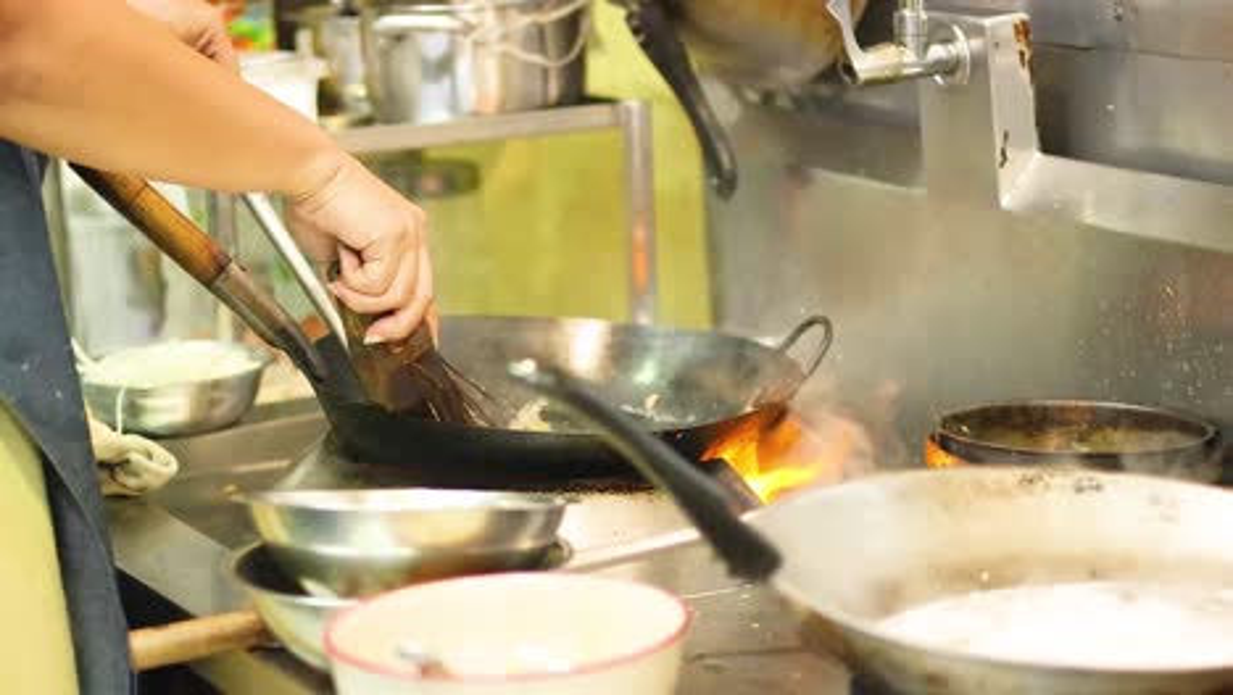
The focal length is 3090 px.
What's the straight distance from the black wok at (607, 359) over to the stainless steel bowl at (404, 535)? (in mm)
around 569mm
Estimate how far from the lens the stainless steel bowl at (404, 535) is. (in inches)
around 71.6in
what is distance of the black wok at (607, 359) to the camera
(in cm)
around 236.6cm
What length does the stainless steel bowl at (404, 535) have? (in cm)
around 17.4cm
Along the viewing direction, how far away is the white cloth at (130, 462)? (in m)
around 2.205m
